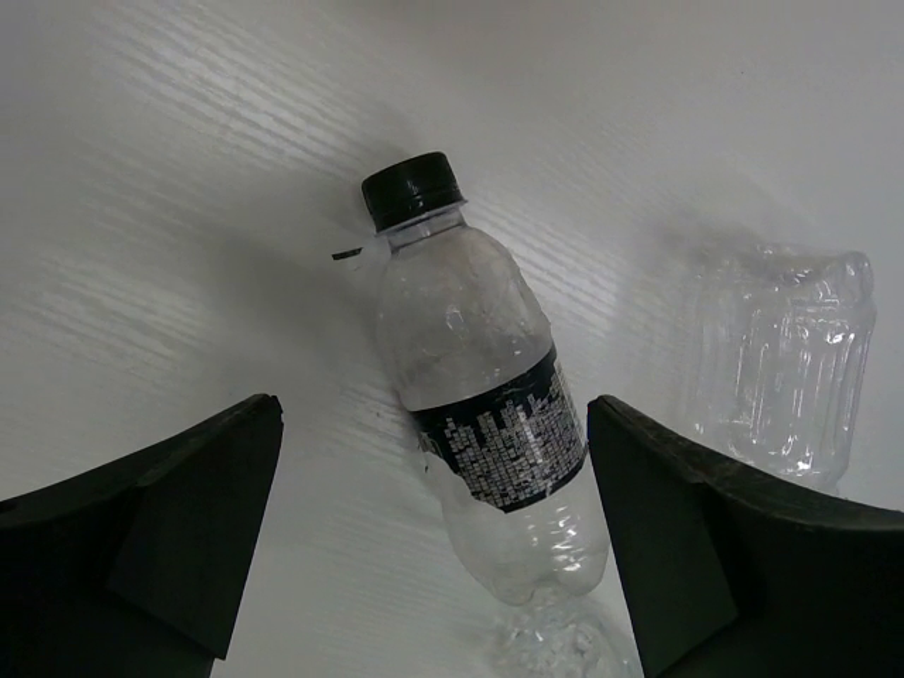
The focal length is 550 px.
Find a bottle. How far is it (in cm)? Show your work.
Pixel: (466, 345)
Edge pixels: (399, 165), (561, 594)
Span in the image = √((561 - 399)² + (594 - 165)²) = 459 px
Actual span ≈ 15.0 cm
Distance = focal length × actual span / span in the image = 550 × 15.0 / 459 = 18.0 cm
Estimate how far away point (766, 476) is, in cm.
9.0
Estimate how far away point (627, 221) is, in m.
0.224
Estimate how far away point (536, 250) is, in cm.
21.5
